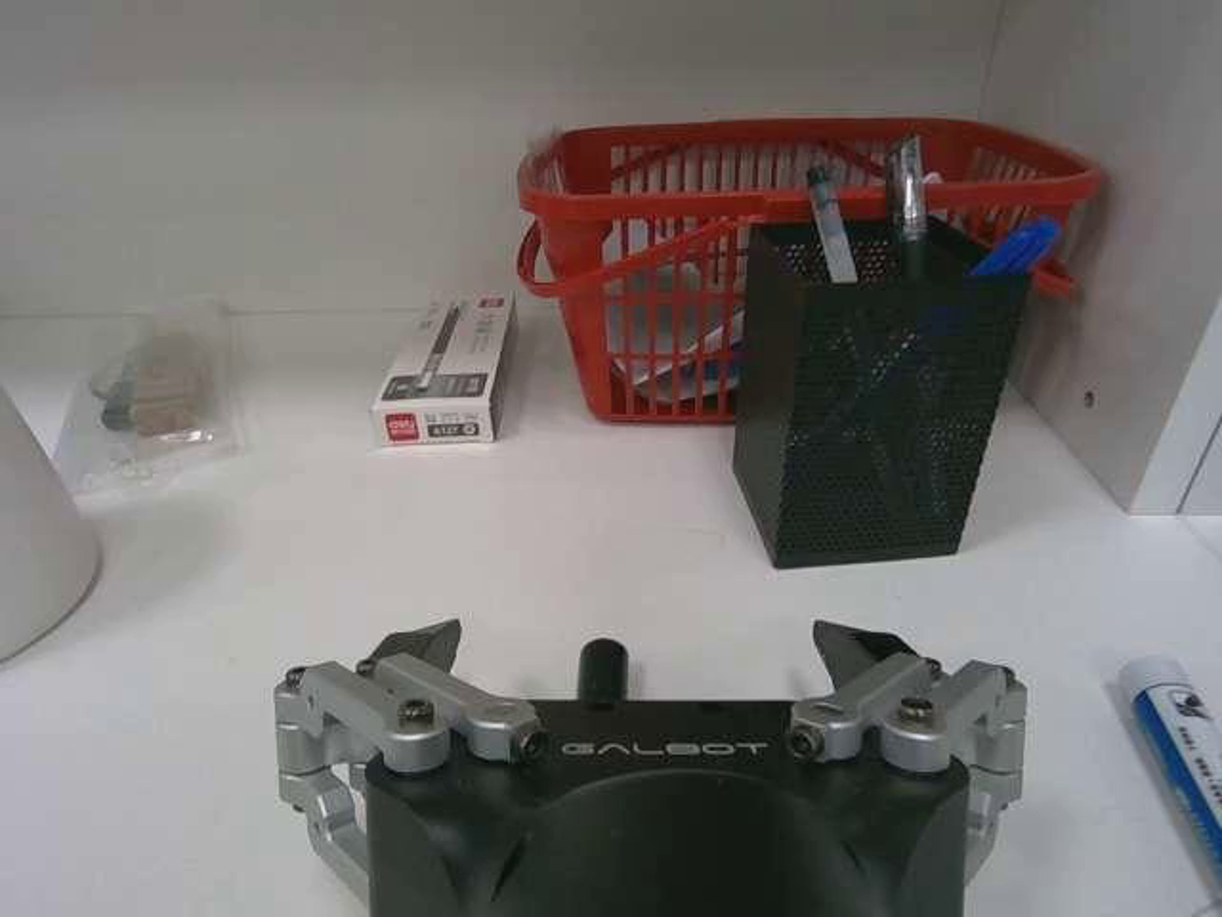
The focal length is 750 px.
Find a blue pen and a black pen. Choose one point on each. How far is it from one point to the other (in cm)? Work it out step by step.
Blue pen: at (1012, 251), depth ≈ 22.2 cm
Black pen: at (606, 665), depth ≈ 22.7 cm
Gap in the image plane ≈ 17.4 cm
Depth gap = 22.7 - 22.2 = 0.5 cm
Straight-line distance = √(gap in the image plane² + depth gap²) = √(17.4² + 0.5²) = 17.4 cm
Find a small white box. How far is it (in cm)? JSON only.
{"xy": [443, 369], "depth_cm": 38.6}
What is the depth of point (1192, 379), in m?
0.266
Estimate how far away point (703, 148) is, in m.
0.443
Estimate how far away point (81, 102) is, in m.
0.462
